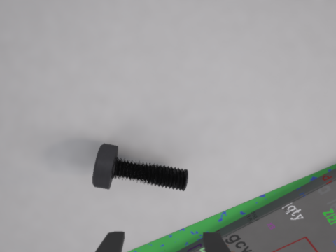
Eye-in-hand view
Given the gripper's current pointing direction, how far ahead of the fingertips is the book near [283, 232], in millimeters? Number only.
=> 70
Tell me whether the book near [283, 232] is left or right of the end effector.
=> right
